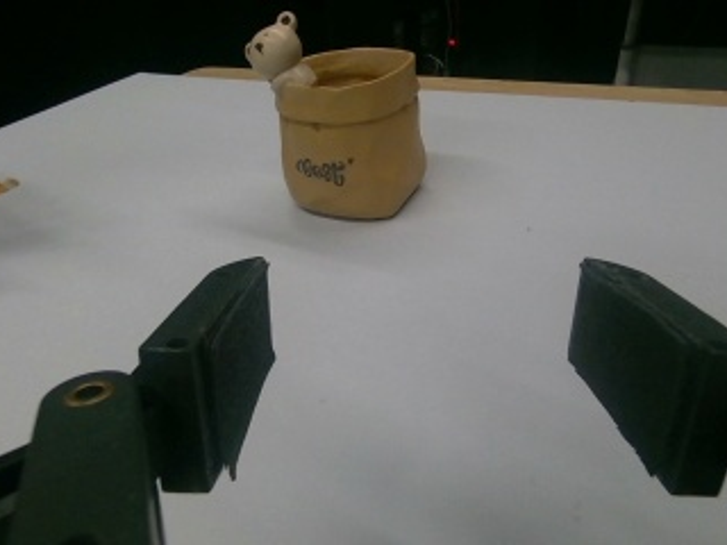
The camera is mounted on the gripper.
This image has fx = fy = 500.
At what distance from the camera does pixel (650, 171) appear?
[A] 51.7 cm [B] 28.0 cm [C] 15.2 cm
[B]
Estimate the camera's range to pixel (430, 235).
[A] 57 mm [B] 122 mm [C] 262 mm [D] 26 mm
[C]
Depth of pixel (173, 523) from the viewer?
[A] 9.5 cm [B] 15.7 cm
[B]
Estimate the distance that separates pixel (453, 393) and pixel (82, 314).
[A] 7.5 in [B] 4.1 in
[A]
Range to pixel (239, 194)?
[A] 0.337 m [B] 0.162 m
[A]
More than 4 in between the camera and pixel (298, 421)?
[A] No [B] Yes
[B]
